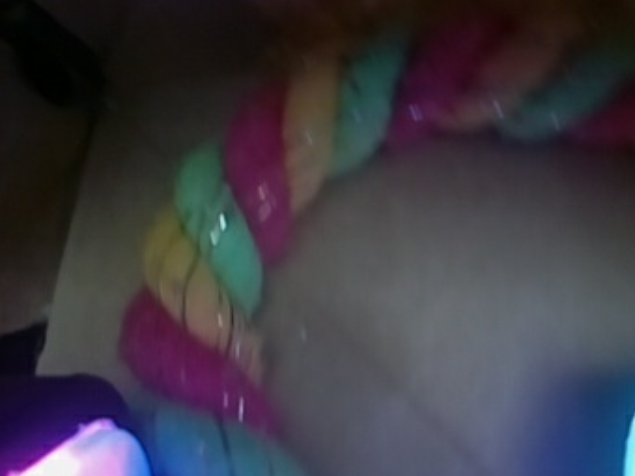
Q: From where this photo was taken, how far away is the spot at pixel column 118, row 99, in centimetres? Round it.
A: 11 cm
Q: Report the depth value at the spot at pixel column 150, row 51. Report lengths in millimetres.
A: 103 mm
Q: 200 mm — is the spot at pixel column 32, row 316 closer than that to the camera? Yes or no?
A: Yes
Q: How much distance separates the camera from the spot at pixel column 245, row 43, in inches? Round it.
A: 4 in
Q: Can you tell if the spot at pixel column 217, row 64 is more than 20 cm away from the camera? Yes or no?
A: No
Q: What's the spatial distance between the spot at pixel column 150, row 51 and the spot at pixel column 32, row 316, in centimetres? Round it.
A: 5 cm
